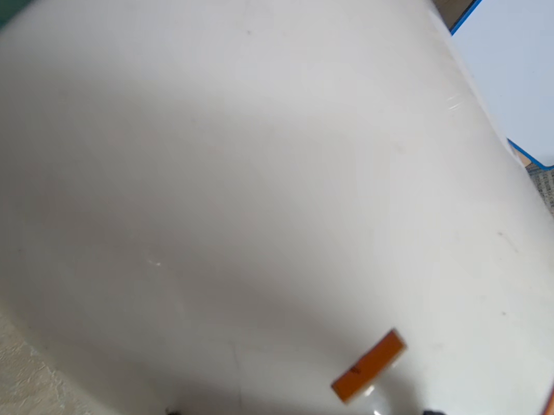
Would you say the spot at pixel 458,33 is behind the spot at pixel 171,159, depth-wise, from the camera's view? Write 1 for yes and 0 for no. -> 1
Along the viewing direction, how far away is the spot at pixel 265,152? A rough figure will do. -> 3 in.
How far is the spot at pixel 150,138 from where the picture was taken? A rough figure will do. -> 3 in.
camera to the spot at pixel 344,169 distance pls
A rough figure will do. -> 4 in.
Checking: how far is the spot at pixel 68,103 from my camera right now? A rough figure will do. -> 3 in.
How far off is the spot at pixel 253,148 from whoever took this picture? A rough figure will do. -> 3 in.
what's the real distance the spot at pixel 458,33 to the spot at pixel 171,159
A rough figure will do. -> 15 in.
